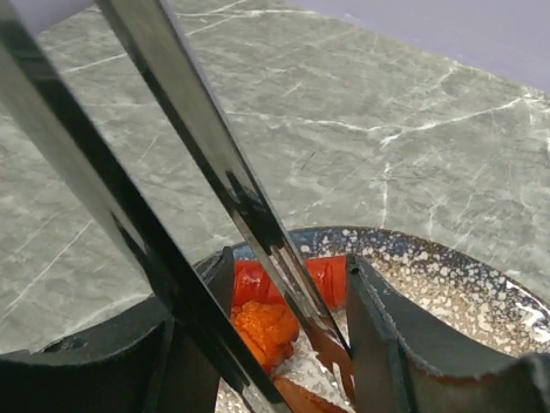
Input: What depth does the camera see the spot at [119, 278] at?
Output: Looks like 266 mm.
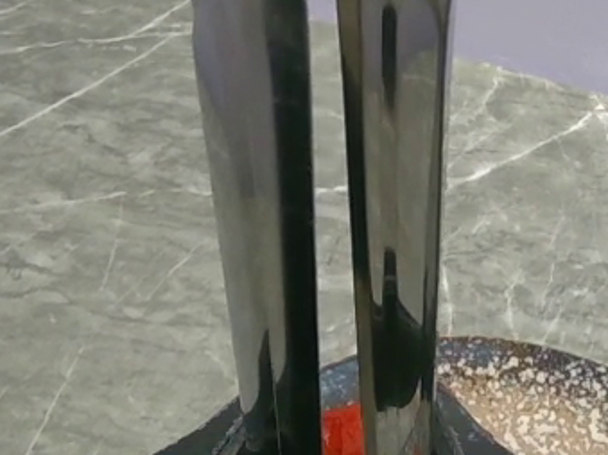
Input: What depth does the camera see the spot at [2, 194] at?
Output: Looks like 393 mm.
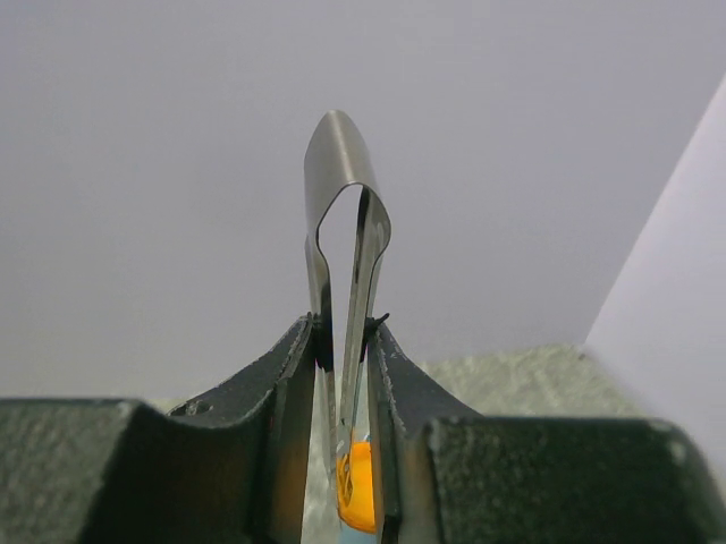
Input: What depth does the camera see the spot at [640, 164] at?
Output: Looks like 684 mm.
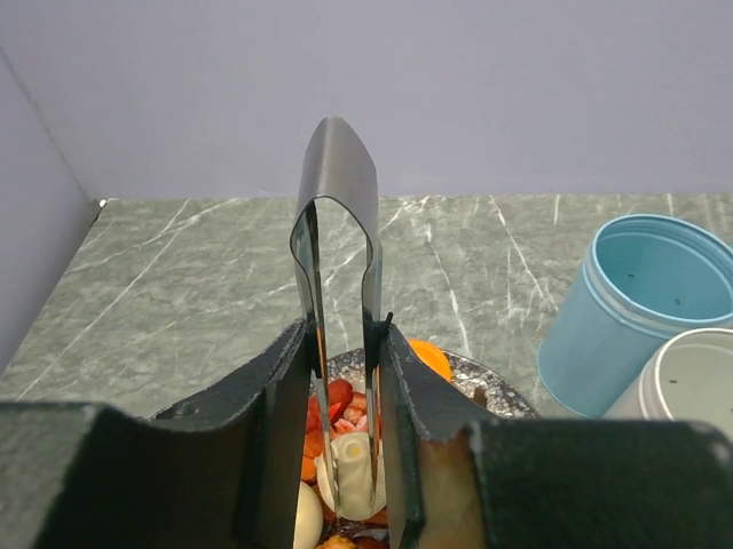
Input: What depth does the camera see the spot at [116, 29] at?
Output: Looks like 476 mm.
